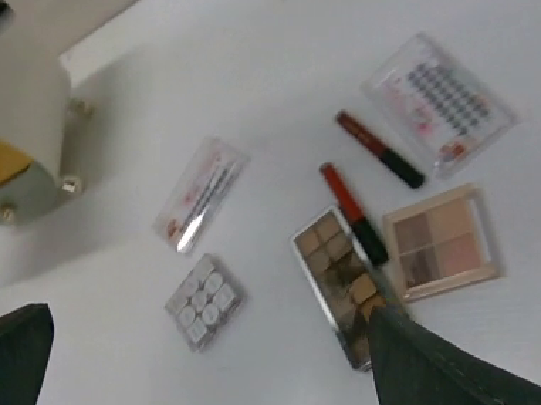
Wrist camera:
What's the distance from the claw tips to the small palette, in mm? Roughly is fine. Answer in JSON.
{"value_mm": 286}
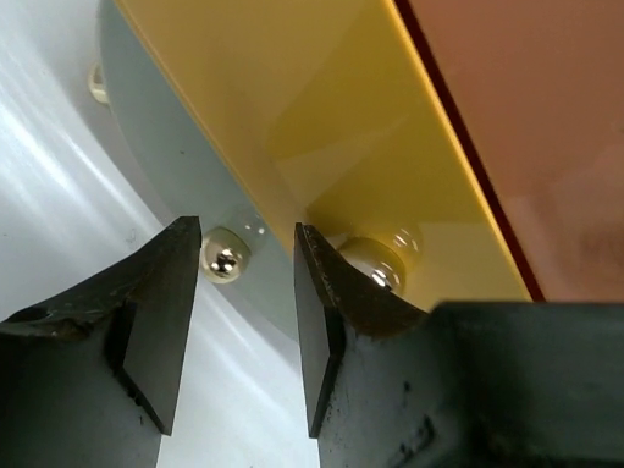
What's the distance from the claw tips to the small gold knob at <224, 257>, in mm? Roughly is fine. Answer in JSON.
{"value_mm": 47}
